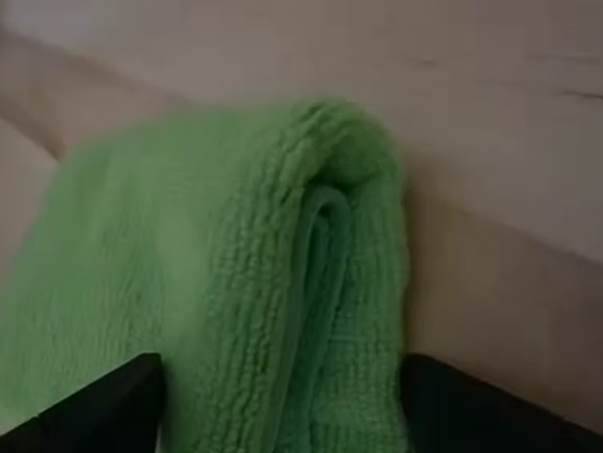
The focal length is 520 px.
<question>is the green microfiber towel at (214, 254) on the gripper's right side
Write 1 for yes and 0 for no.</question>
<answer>0</answer>
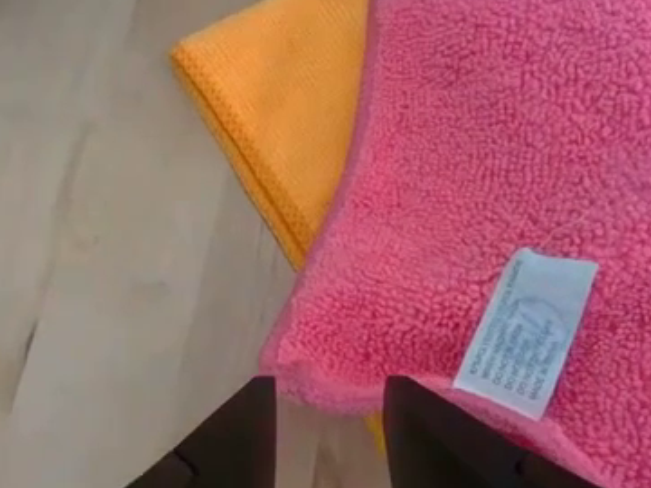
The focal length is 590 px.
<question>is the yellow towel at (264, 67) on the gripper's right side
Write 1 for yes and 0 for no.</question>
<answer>0</answer>
